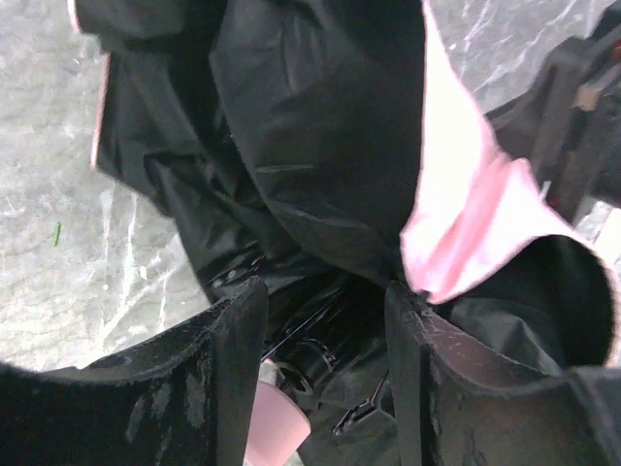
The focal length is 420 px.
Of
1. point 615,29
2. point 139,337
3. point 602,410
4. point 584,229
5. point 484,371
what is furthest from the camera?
point 584,229

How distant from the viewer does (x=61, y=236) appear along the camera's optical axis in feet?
0.741

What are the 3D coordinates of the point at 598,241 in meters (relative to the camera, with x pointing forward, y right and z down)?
(0.340, 0.248, 0.007)

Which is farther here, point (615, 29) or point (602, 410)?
point (615, 29)

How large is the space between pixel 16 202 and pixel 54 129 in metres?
0.041

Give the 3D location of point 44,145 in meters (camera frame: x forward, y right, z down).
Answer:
(0.219, -0.133, -0.044)

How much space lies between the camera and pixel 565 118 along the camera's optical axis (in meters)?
0.165

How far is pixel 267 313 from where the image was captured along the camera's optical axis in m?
0.145

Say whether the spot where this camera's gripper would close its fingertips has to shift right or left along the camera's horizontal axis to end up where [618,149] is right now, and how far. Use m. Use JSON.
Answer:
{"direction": "right", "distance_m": 0.124}

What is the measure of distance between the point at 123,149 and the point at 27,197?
5.2cm

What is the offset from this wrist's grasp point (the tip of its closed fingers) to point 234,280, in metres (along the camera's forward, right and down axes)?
(0.073, -0.045, 0.006)

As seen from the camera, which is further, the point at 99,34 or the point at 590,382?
the point at 99,34

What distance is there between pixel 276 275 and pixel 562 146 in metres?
0.142

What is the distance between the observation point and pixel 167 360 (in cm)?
7.7

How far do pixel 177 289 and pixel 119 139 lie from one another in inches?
3.41

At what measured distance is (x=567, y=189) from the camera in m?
0.182

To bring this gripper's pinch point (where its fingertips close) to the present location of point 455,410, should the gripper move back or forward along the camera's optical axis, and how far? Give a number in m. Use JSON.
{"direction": "back", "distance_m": 0.093}

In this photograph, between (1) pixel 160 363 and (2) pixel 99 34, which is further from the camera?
(2) pixel 99 34

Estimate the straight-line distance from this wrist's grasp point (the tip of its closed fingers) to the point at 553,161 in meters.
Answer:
0.117

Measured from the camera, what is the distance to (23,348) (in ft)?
0.742

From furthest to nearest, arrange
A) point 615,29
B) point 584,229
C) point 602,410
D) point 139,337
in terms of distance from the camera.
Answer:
point 584,229, point 139,337, point 615,29, point 602,410

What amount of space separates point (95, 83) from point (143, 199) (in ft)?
0.206

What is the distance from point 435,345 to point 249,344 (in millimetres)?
57

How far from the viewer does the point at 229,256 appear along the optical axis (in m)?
0.222

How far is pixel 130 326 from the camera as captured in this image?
0.240 meters

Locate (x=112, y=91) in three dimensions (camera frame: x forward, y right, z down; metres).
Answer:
(0.224, -0.102, -0.073)

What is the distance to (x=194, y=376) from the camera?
77mm
